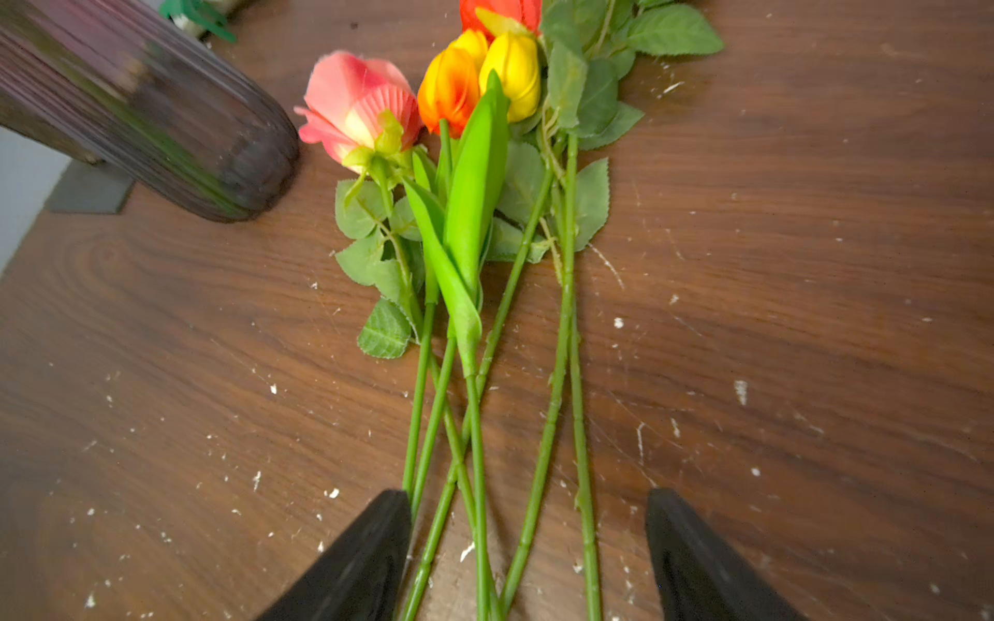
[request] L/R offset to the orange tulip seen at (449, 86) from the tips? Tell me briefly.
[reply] 33 mm to the left, more or less.
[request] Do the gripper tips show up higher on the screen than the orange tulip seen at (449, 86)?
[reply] No.
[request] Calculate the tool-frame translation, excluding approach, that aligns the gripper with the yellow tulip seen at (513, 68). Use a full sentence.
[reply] It's 2 mm to the right and 113 mm up in the gripper's frame.
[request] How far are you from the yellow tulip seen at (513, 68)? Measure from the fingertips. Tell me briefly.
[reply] Estimated at 199 mm.
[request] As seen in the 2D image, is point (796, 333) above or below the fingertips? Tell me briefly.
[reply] In the 2D image, point (796, 333) is above the fingertips.
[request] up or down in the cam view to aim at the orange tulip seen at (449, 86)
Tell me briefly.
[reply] Up, in its own frame.
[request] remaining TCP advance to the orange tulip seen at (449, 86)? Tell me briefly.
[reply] 154 mm more.
